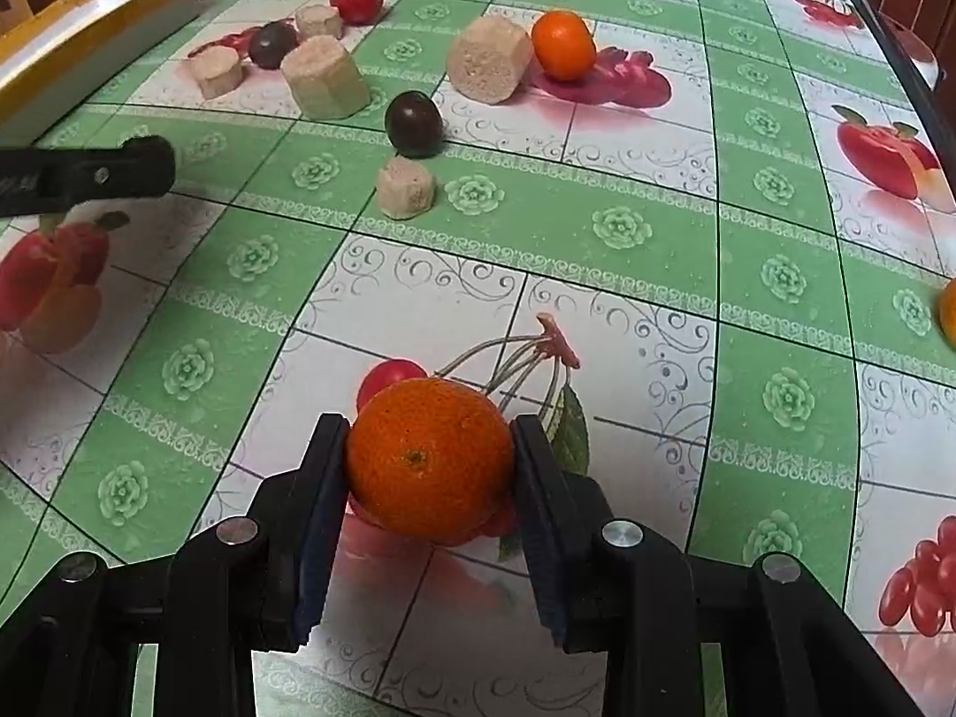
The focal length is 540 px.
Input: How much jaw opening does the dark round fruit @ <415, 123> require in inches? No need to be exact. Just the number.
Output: 1
